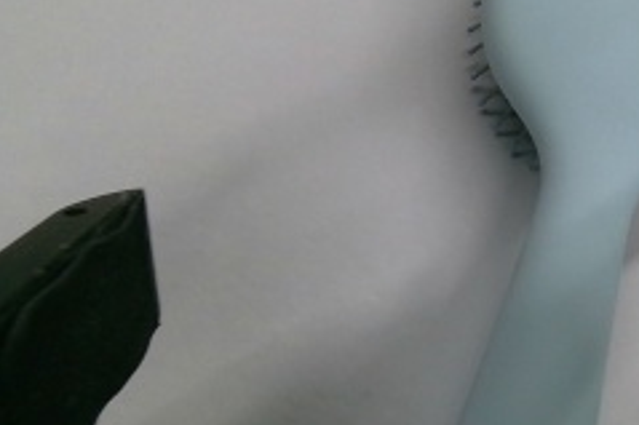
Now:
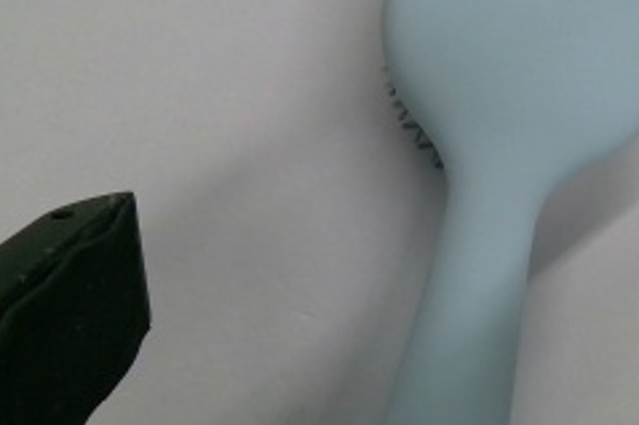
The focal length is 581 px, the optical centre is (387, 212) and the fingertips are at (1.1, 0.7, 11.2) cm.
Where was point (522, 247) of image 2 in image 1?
[617, 241]
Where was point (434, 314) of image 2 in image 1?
[524, 302]
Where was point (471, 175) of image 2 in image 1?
[571, 165]
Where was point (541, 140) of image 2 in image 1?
out of view
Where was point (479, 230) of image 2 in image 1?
[576, 222]
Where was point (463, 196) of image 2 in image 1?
[561, 186]
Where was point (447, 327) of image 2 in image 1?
[536, 317]
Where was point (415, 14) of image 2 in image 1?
out of view
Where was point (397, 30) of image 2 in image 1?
[498, 15]
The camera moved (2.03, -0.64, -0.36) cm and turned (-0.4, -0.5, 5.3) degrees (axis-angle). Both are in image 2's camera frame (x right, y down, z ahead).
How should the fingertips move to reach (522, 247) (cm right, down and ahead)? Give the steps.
Match in image 1: (617, 241)
Lens distortion: small
Corrected for the turn = (617, 241) rotated by (0.4, 0.5, -5.3) degrees = (624, 215)
Disparity in x = 624 − 522 = 102 px
Pixels from centre = 624 − 387 = 237 px
Depth = (focal length × move right − pixels from centre × move ahead) / disparity = (581 × 2.03 − 237 × (-0.36)) / 102 = (1179.43 − (-85.32)) / 102 = 1264.75 / 102 = 12.4 cm
Right of the camera = (x − centre x) × depth / focal length = (522 − 387) × 12.4 / 581 = 2.9 cm
Down from the camera = (y − centre y) × depth / focal length = (247 − 212) × 12.4 / 581 = 0.7 cm
Offset = (right, down, depth) − fingertips = (2.9, 0.7, 12.4) − (1.1, 0.7, 11.2) = (1.8, 0.0, 1.2) cm
Between the fingers? maybe
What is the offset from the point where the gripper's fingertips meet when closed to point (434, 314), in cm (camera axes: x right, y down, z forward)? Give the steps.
Match in image 1: (524, 302)
Lens distortion: small
Corrected for the turn = (524, 302) rotated by (0.4, 0.5, -5.3) degrees = (537, 285)
Disparity in x = 537 − 434 = 103 px
Pixels from centre = 537 − 387 = 150 px
Depth = (focal length × move right − pixels from centre × move ahead) / disparity = (581 × 2.03 − 150 × (-0.36)) / 103 = (1179.43 − (-54)) / 103 = 1233.43 / 103 = 12.0 cm
Right of the camera = (x − centre x) × depth / focal length = (434 − 387) × 12.0 / 581 = 1.0 cm
Down from the camera = (y − centre y) × depth / focal length = (314 − 212) × 12.0 / 581 = 2.1 cm
Offset = (right, down, depth) − fingertips = (1.0, 2.1, 12.0) − (1.1, 0.7, 11.2) = (-0.1, 1.4, 0.8) cm
Between the fingers? maybe
